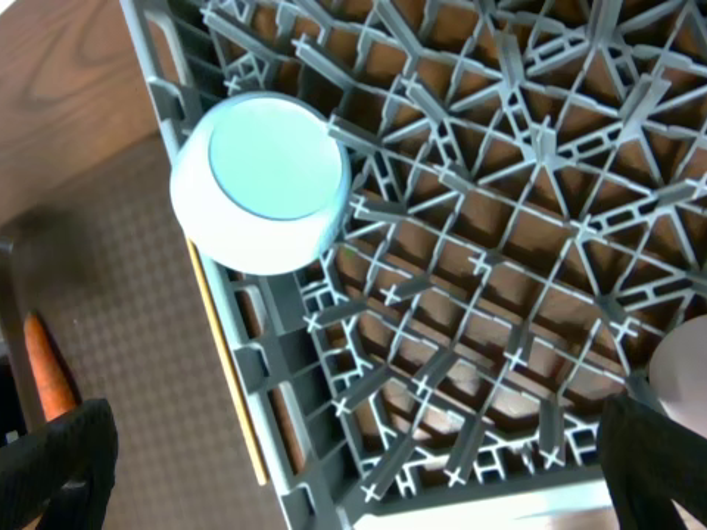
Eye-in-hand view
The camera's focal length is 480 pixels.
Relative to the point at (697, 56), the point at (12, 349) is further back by 24.9cm.
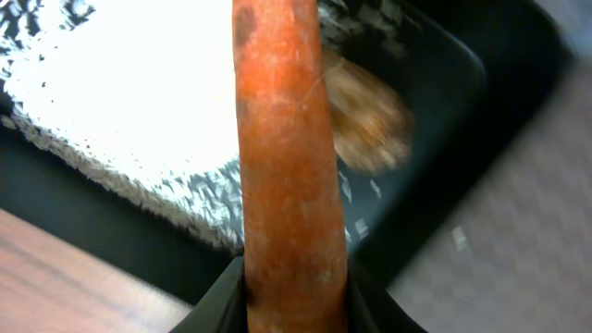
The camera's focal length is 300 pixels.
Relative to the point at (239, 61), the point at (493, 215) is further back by 8.7cm.
